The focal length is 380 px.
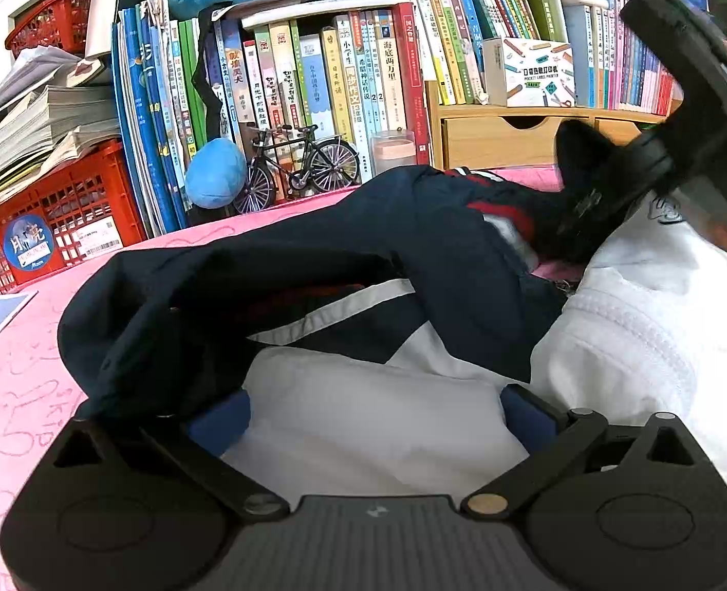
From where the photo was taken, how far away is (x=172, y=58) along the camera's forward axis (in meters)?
0.315

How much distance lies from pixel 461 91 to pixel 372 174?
0.564 ft

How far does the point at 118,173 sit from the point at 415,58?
0.348m

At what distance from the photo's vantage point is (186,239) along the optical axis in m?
0.361

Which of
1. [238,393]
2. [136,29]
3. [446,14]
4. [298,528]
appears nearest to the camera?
[298,528]

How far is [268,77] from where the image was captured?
0.376 m

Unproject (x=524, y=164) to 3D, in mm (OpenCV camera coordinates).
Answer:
(201, -166, 432)

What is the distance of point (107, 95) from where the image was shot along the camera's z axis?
329 mm

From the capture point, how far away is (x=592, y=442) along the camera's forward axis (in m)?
0.072

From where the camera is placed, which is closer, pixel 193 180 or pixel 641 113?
pixel 193 180

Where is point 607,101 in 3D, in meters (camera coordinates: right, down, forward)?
(0.353, -0.286, 0.424)

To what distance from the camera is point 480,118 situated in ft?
1.327

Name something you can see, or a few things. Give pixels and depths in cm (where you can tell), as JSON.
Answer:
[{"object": "pink table cover", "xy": [23, 376]}, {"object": "red crate", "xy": [53, 213], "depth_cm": 33.8}, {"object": "navy jacket", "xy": [284, 274]}]

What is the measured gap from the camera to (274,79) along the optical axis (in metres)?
0.379

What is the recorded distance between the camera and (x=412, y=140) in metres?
0.417

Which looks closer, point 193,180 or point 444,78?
point 193,180

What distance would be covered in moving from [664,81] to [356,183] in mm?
564

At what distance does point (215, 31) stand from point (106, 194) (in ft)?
0.704
